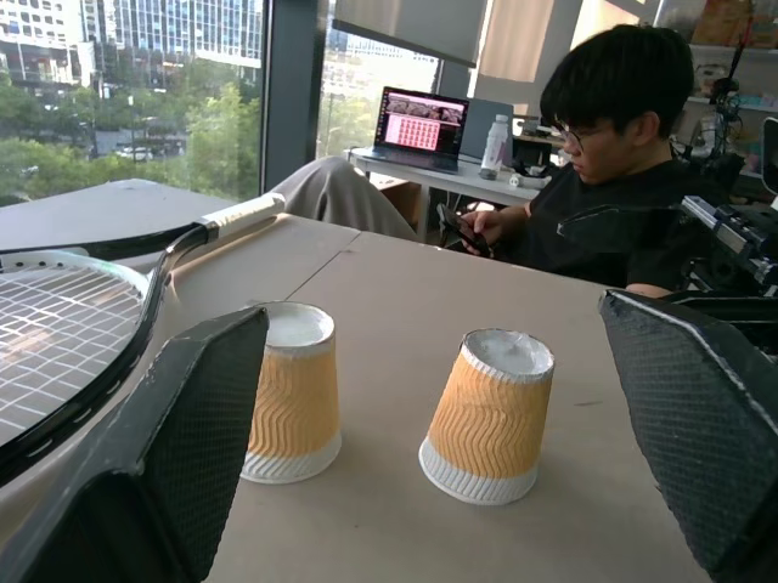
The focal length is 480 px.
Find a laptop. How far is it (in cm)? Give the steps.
Pixel: (419, 128)
Endpoints: (377, 121), (463, 137)
Apparent size = √((463 − 377)² + (137 − 121)²) = 87 px
Actual size ≈ 29.8 cm
Depth = focal length × actual size / apparent size = 480 × 29.8 / 87 = 164.4 cm
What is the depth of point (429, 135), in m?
1.628
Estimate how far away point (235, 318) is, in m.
0.089
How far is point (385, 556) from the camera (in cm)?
23.8
